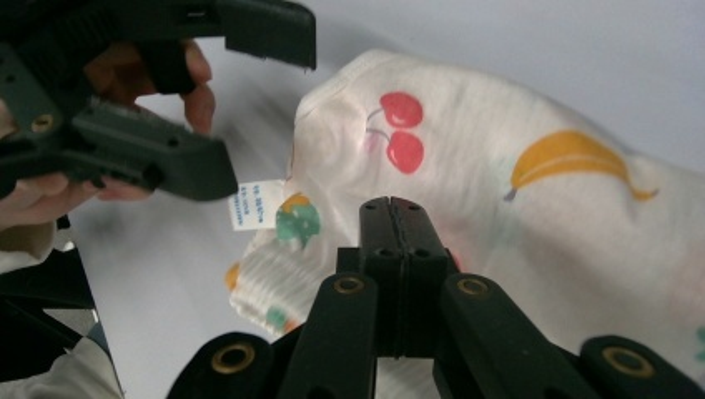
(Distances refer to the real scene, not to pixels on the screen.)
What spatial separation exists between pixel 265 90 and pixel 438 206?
145 mm

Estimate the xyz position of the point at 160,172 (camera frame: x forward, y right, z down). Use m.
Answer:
(0.099, -0.053, -0.008)

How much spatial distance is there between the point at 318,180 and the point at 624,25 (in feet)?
0.421

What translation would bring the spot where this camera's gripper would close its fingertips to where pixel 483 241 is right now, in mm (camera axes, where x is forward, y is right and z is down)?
(9, 35, 8)

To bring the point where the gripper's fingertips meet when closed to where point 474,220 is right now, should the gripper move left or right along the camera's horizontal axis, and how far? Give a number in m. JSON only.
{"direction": "right", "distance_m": 0.034}

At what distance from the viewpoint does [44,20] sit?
13.7 centimetres

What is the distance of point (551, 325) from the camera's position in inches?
4.65

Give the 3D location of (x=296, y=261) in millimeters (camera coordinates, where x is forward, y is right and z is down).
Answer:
(126, -19, 22)

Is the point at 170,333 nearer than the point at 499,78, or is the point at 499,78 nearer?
the point at 499,78

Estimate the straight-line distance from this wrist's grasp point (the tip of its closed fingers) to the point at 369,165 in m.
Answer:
0.022

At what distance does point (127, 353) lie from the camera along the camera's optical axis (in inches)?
8.85

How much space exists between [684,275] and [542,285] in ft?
0.123

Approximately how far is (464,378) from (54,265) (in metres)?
0.568

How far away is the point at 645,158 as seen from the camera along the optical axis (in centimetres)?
11.6

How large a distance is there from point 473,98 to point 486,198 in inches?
1.41

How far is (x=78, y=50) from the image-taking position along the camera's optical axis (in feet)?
0.473

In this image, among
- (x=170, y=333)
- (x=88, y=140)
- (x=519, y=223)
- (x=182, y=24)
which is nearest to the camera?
(x=88, y=140)

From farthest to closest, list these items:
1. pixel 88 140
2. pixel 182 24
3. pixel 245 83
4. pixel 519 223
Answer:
pixel 245 83 → pixel 182 24 → pixel 519 223 → pixel 88 140

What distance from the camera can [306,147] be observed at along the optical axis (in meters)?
0.140

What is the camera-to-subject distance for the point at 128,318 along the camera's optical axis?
9.16 inches

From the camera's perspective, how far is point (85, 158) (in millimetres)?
102

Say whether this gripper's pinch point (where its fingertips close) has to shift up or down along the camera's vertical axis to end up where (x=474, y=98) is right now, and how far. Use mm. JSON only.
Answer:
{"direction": "up", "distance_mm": 42}

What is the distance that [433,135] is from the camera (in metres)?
0.131

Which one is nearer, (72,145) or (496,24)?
(72,145)

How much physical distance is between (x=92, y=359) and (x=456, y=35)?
0.421 metres

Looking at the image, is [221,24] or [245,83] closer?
[221,24]

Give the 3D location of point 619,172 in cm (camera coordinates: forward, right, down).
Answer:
(11.2, 8.4, -0.9)
